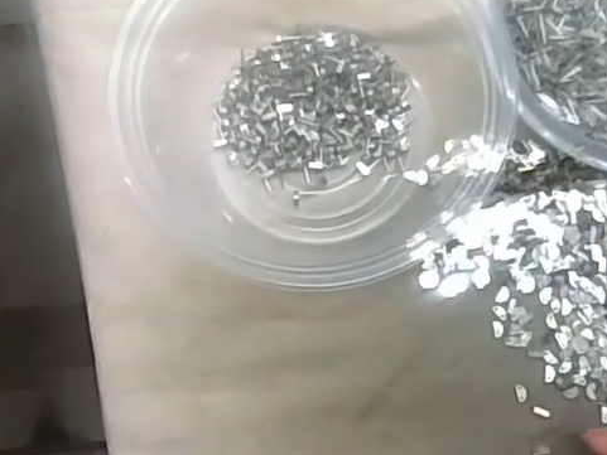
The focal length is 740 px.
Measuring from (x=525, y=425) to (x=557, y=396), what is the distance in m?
0.017

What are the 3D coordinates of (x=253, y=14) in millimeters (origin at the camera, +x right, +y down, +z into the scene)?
(-20, -90, 308)

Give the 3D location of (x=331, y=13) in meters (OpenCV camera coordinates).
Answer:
(0.012, -0.089, 0.304)

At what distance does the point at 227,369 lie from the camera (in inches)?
11.33

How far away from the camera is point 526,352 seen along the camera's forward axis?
28.5 centimetres

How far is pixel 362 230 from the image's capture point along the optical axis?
0.961 ft

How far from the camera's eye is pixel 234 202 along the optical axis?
298 mm

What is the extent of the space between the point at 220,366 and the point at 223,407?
1.6 centimetres

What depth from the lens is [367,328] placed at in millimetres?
290

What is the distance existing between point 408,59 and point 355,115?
0.032 m

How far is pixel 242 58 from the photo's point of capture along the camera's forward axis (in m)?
0.305

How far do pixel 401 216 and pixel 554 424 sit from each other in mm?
100

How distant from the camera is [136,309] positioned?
297 millimetres

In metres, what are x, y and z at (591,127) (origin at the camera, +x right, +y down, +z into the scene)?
(0.108, -0.037, 0.269)

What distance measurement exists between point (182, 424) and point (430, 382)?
0.098m

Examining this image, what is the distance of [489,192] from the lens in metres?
0.295

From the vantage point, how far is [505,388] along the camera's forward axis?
0.285 metres

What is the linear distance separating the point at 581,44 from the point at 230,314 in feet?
0.559
